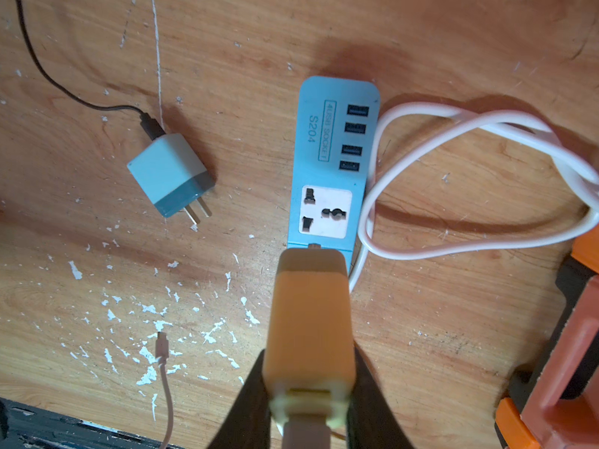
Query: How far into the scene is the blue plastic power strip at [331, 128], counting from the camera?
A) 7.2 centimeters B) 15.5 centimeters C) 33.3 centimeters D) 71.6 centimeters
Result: B) 15.5 centimeters
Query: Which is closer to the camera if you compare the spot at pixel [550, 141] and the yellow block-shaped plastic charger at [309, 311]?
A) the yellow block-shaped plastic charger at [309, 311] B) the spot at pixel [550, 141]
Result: A) the yellow block-shaped plastic charger at [309, 311]
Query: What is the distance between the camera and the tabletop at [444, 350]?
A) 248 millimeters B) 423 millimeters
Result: A) 248 millimeters
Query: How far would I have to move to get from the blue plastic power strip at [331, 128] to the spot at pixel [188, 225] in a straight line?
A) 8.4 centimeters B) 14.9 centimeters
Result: B) 14.9 centimeters
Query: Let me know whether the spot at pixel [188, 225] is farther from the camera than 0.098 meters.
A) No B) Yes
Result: B) Yes
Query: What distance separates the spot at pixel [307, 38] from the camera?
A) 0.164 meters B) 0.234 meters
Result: A) 0.164 meters
